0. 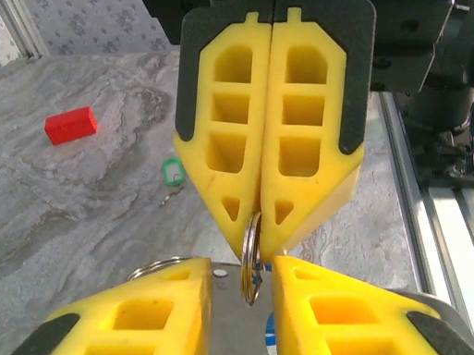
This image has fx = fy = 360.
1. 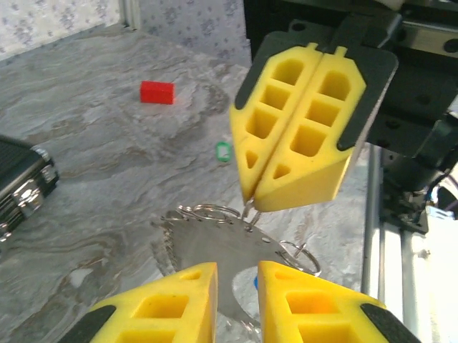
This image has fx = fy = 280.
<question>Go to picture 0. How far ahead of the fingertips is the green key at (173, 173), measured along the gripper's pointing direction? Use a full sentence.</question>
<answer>In the gripper's forward direction, the gap from the tips to the green key at (173, 173) measures 288 millimetres.</answer>
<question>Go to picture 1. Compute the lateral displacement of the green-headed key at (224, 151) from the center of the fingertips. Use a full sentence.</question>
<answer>With respect to the gripper tips, the lateral displacement of the green-headed key at (224, 151) is 19 millimetres to the left.</answer>
